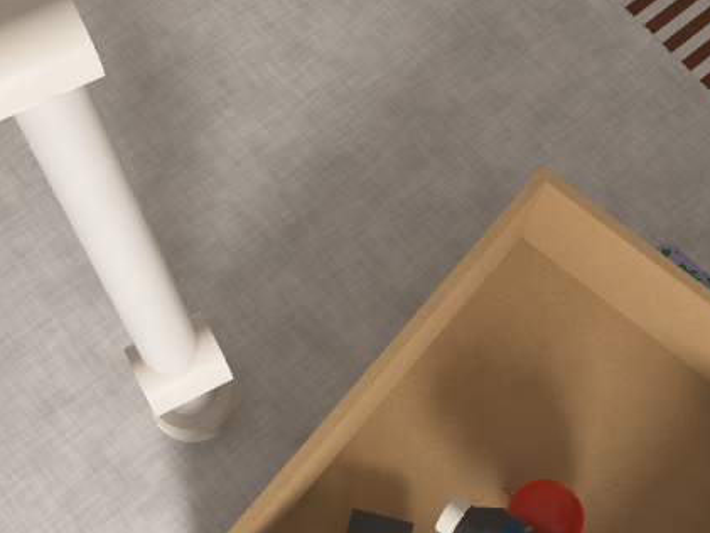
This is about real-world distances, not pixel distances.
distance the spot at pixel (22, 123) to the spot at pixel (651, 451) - 56.3 centimeters
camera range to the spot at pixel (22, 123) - 59.7 centimeters
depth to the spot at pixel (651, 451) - 91.2 centimeters
